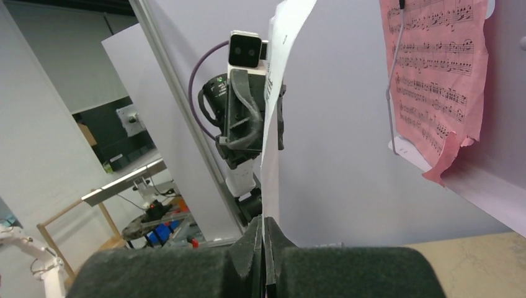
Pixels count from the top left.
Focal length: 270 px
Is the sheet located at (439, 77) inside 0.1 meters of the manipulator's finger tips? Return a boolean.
False
